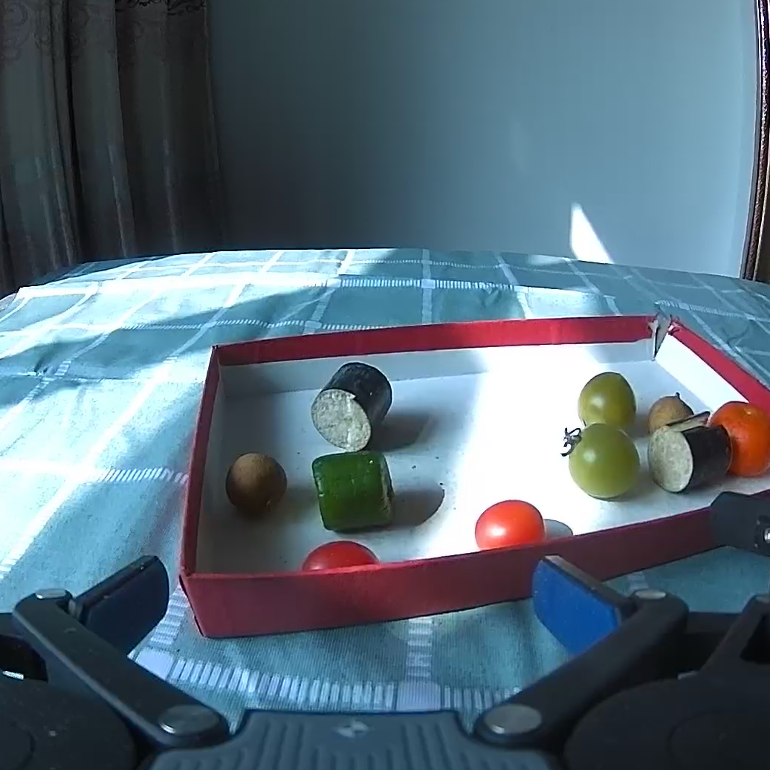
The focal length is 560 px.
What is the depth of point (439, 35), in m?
0.95
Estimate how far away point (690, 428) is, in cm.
23.8
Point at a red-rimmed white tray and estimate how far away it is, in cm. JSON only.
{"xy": [484, 396], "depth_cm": 32.9}
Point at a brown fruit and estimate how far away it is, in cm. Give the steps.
Location: (257, 483)
Edge pixels: (233, 504), (276, 461)
Size in pixels = √((276 − 233)² + (504 − 461)²) = 61 px
Real size ≈ 2.6 cm
Depth = focal length × real size ÷ size in pixels = 560 × 2.6 ÷ 61 = 23.9 cm
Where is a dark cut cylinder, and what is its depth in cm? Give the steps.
Location: (348, 409)
Edge pixels: (329, 441), (375, 368)
Size in pixels = √((375 − 329)² + (441 − 368)²) = 86 px
Real size ≈ 4.4 cm
Depth = focal length × real size ÷ size in pixels = 560 × 4.4 ÷ 86 = 28.7 cm
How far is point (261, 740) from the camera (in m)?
0.06
